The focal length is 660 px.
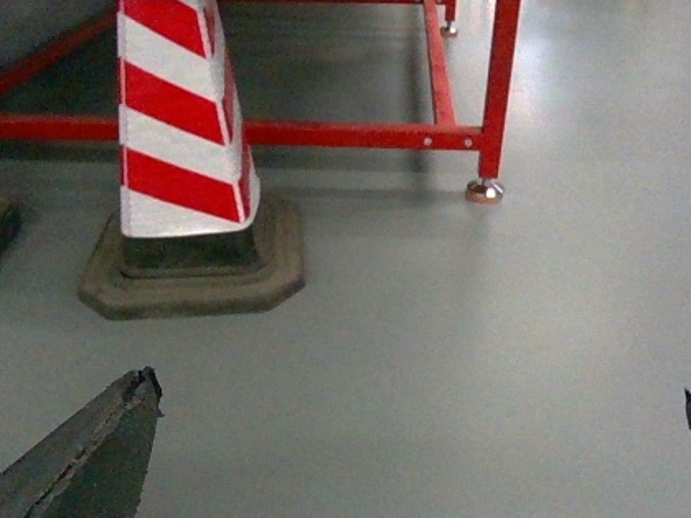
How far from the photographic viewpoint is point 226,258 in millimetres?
1080

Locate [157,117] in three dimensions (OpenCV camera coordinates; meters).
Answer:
(-0.277, -0.208, 0.973)

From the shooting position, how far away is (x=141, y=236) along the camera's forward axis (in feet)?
3.445

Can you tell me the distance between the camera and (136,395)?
0.096 m

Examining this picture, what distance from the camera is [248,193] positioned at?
108.2 cm

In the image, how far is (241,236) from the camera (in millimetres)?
1070

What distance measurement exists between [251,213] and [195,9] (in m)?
0.329

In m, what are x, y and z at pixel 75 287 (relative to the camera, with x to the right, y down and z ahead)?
(-0.450, 0.048, 1.109)

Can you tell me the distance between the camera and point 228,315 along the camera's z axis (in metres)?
1.043

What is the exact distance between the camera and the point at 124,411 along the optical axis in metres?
0.092

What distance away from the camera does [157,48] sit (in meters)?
0.930

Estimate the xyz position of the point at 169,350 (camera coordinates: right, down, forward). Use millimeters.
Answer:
(-257, 134, 974)

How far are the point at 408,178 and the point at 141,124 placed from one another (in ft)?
2.155

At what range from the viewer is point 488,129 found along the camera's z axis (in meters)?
1.287
